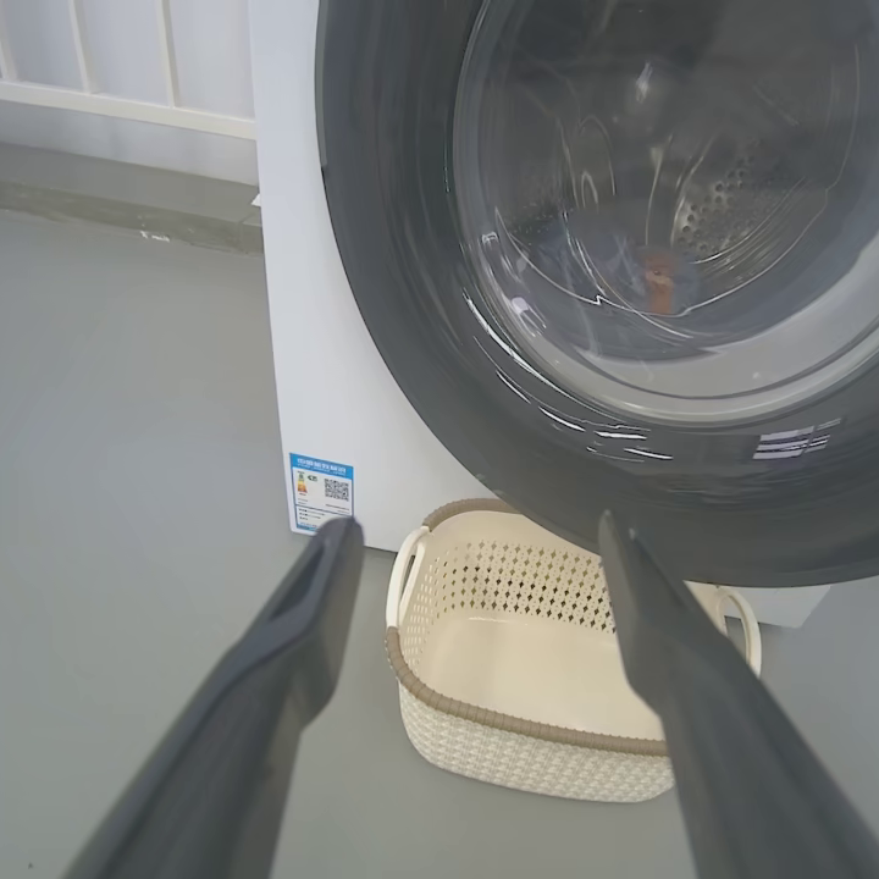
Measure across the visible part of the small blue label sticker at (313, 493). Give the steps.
True size ≈ 6.3 cm
Edges: (292, 493), (353, 493)
Size in pixels = 353 − 292 = 61 px
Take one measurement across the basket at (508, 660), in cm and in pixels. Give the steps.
True size ≈ 24.0 cm
Edges: (450, 506), (559, 796)
Size in pixels = √((559 − 450)² + (796 − 506)²) = 310 px
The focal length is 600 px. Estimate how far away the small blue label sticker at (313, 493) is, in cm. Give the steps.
Distance from the camera = focal length × true size ÷ size in pixels = 600 × 6.3 ÷ 61 = 62.0 cm
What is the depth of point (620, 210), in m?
0.424
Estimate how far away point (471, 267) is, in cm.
43.2
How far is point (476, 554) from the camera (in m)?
0.572
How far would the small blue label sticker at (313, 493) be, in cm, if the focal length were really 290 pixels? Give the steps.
Distance from the camera = focal length × true size ÷ size in pixels = 290 × 6.3 ÷ 61 = 30.0 cm
